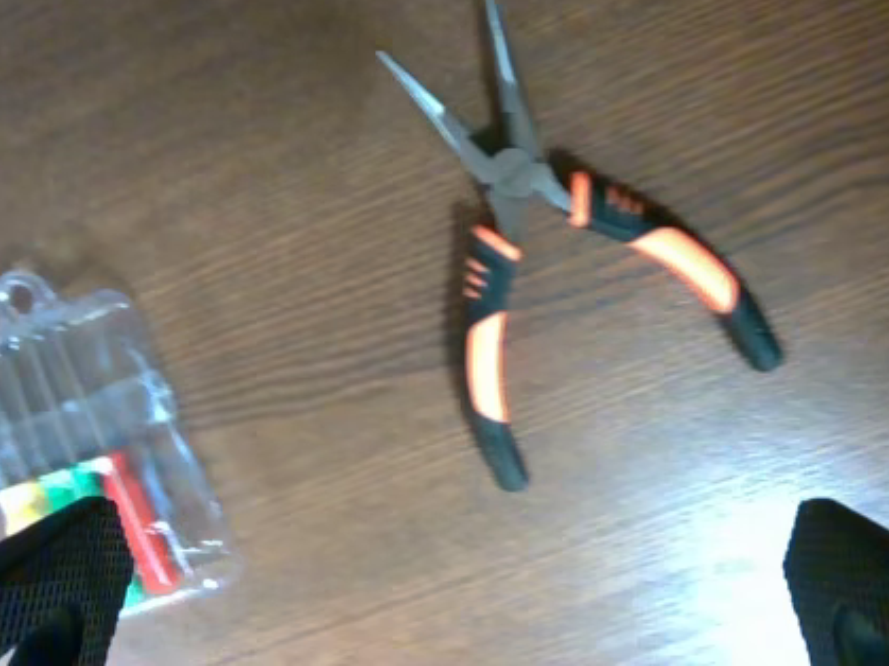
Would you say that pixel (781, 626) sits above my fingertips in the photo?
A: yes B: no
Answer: B
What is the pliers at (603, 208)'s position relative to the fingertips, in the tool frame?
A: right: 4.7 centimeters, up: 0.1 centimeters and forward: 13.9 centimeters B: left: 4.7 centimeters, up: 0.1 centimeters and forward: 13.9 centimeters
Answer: A
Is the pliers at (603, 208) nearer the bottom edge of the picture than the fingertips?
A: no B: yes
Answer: A
